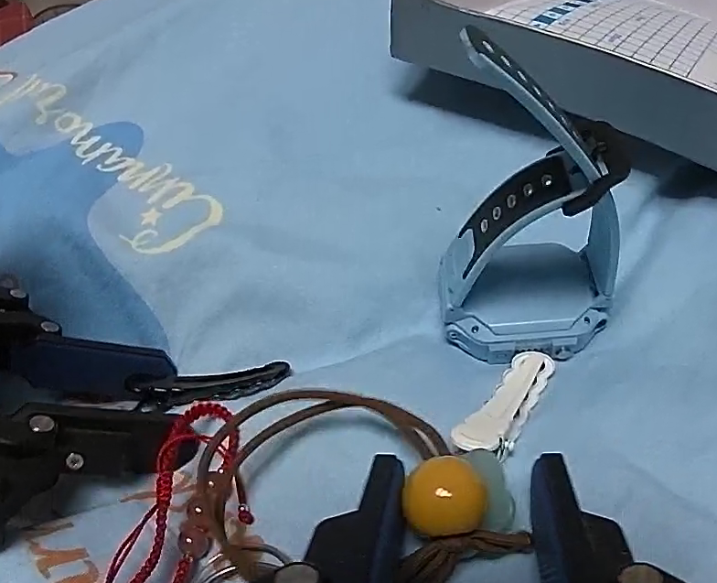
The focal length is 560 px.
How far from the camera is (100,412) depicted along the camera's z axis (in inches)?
5.65

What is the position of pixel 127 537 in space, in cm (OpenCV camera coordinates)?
(-6.1, 6.0, 12.4)

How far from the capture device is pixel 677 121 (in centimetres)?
18.2

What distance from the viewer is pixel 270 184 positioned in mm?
241

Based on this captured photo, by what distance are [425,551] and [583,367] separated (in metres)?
0.09

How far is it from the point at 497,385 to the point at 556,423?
2.4cm

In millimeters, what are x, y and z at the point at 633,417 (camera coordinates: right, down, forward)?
(75, 35, 140)

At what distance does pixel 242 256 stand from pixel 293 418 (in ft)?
0.26

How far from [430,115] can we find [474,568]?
213 millimetres

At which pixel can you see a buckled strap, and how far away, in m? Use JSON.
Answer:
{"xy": [531, 280], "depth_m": 0.185}

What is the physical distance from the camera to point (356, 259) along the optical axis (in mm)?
207

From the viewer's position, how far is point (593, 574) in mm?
74

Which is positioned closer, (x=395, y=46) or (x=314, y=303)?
(x=314, y=303)

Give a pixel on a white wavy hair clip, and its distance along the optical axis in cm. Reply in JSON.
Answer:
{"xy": [507, 402], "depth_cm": 15.3}

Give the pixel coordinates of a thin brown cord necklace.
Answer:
(319,412)

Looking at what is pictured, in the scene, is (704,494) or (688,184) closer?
(704,494)

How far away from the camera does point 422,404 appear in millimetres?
157

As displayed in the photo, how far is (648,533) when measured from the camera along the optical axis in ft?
0.35

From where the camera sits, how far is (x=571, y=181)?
14.0cm

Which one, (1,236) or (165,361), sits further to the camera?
(1,236)
